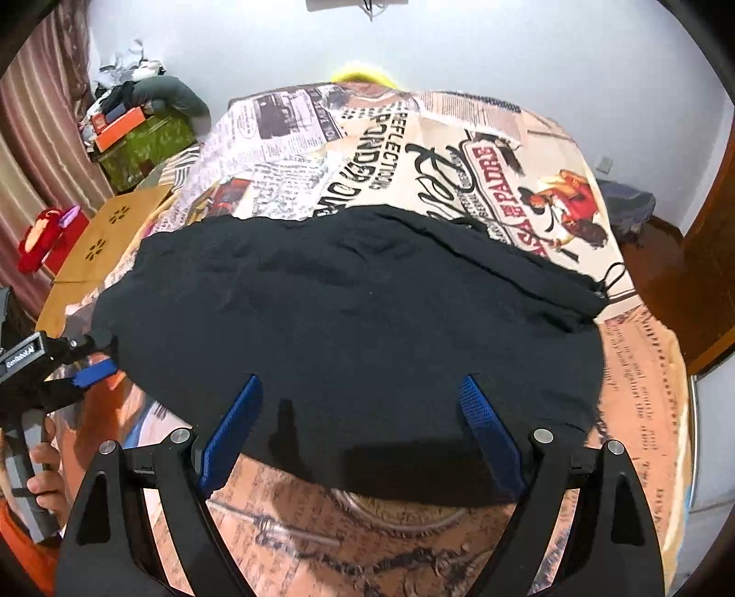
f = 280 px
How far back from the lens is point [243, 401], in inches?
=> Approximately 3.6 inches
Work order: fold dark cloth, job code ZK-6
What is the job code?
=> The job code is ZK-6.
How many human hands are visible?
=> Just one.
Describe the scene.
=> A dark piece of fabric, possibly a garment, is spread out on a bed with a newspaper-style printed cover. Black gripper fingers with blue pads reach in from the bottom, and a hand holds another device at the left. Curtains, cardboard and a pile of belongings are visible behind, against a pale wall.
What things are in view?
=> There is a dark cloth, a printed bed cover, black and blue grippers, a hand, a curtain, cardboard and a pile of belongings.
